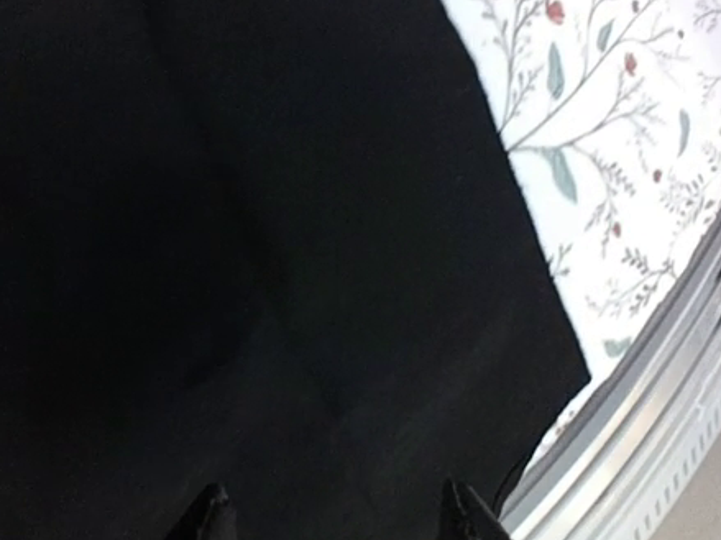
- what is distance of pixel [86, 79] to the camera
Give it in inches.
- roughly 4.7 inches
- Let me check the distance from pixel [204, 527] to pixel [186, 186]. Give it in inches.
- roughly 3.4 inches
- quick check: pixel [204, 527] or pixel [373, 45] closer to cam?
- pixel [204, 527]
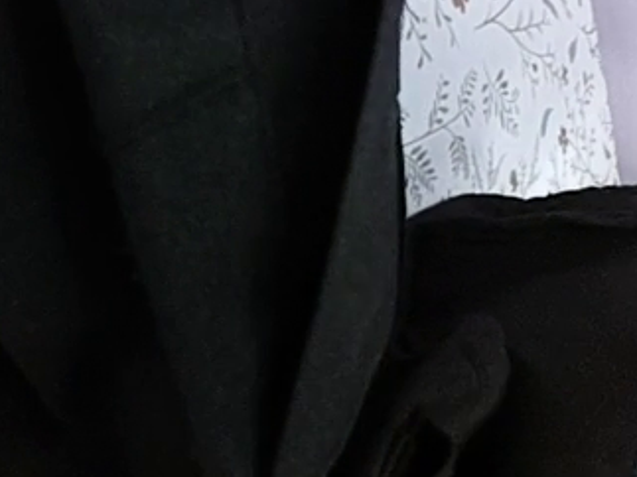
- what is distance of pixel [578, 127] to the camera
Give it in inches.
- roughly 17.7 inches
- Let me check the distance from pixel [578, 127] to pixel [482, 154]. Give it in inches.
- roughly 6.9 inches
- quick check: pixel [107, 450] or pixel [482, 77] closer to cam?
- pixel [107, 450]
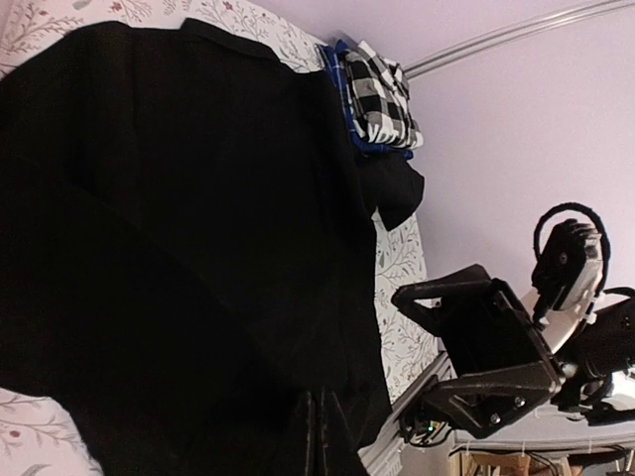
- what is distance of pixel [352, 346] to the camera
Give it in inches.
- roughly 18.6 inches
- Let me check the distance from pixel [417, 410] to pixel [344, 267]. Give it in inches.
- roughly 14.1 inches
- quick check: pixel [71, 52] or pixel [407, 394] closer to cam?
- pixel [71, 52]
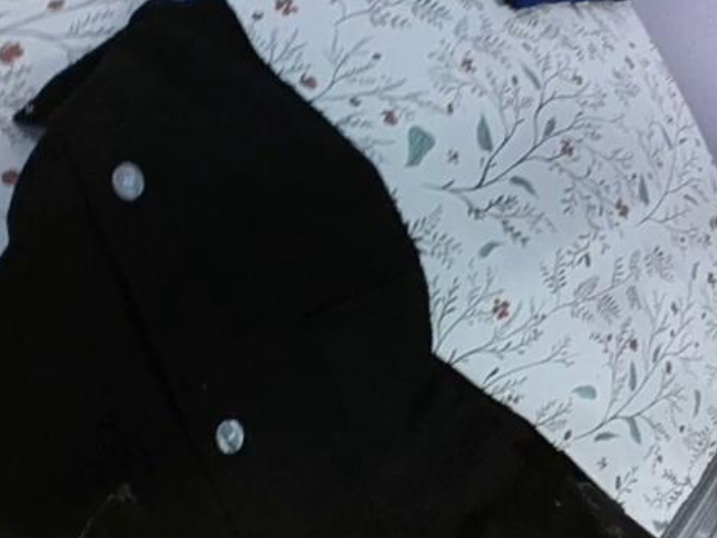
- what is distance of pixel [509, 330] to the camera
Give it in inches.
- roughly 12.5 inches
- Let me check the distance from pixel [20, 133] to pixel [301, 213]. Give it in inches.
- roughly 5.9 inches
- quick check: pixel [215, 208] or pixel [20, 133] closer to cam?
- pixel [215, 208]
